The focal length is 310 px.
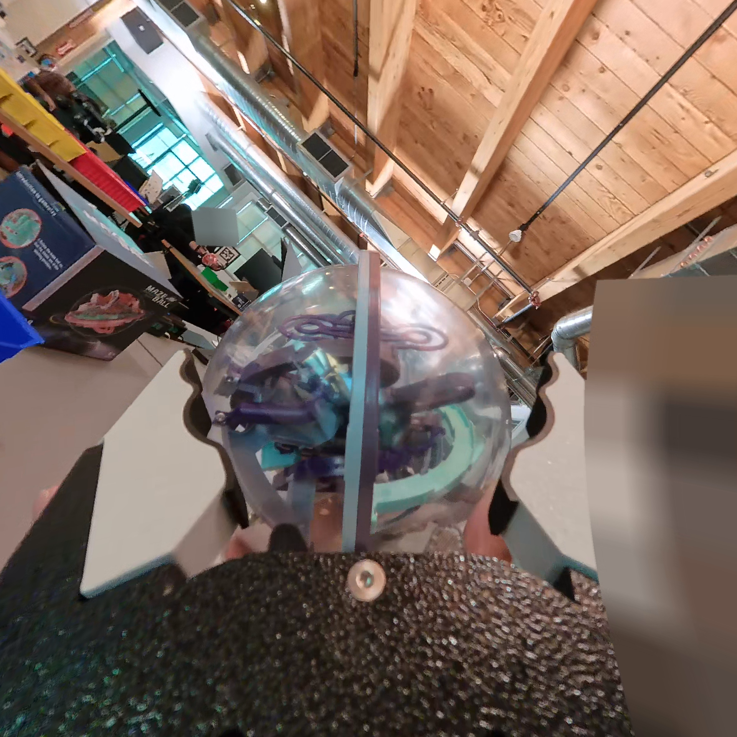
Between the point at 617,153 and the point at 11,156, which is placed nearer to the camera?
the point at 11,156

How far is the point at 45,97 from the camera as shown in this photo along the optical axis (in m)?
1.736

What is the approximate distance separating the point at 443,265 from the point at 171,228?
3350 mm

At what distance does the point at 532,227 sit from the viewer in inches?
123.34

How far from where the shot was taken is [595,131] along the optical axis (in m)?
2.149

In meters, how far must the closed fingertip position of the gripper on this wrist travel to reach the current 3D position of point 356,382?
0.055

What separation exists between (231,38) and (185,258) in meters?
3.425

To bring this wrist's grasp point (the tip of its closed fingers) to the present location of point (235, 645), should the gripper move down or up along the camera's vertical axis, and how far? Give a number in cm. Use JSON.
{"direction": "down", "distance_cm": 5.3}

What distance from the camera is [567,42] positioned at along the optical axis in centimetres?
182.3

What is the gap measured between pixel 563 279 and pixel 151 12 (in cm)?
633.0

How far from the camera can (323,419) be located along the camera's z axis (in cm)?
11.4

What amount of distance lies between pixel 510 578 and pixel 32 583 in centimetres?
8.1

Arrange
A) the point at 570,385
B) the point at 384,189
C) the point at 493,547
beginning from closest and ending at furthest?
the point at 570,385, the point at 493,547, the point at 384,189

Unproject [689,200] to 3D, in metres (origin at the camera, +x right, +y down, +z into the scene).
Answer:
(1.791, -0.938, 1.727)

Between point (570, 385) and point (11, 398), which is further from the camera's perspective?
point (11, 398)

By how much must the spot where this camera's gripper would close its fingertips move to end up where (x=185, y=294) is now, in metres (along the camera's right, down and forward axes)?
(-1.968, -0.777, 3.175)

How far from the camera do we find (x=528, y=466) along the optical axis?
0.074 metres

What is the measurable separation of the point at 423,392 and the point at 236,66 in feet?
18.555

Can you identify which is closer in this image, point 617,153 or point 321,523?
point 321,523

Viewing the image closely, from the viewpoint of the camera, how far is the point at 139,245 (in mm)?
3193

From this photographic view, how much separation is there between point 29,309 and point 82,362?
0.373 ft

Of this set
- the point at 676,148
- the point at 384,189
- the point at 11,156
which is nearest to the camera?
the point at 11,156

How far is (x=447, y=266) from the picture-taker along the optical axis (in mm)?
4407

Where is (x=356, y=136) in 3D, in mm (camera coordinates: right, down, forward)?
(-156, -3088, 4116)

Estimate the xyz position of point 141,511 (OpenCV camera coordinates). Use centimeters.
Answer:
(-4.7, 3.0, 6.4)

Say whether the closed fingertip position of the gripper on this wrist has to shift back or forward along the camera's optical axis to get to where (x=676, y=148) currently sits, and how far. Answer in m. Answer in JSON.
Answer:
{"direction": "forward", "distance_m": 1.740}

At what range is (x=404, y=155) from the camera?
3777 millimetres
